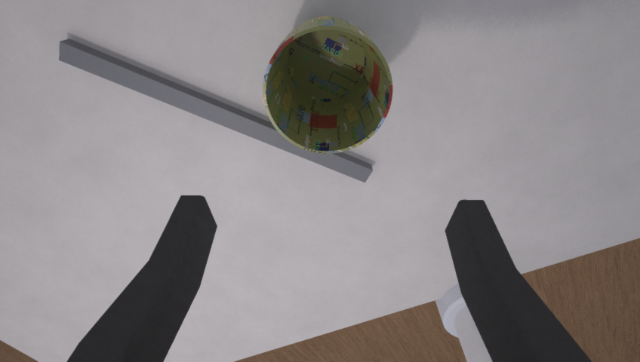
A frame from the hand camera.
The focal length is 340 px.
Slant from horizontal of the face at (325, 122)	86 degrees
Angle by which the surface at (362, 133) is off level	89 degrees
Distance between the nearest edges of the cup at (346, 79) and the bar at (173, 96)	3.0 centimeters
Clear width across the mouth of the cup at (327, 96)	6.4 centimeters
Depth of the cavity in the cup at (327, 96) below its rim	7.4 centimeters
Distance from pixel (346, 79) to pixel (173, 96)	12.5 centimeters
